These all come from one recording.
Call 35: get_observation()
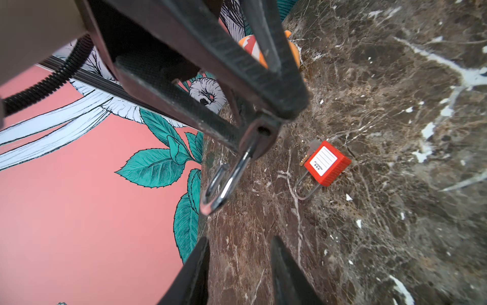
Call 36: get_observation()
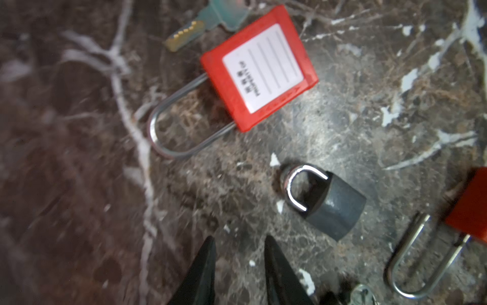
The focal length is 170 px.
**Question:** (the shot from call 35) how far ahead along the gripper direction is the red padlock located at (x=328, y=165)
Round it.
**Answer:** The red padlock located at (x=328, y=165) is 0.13 meters ahead.

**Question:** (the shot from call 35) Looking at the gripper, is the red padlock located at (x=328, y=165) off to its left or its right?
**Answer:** Right, I think.

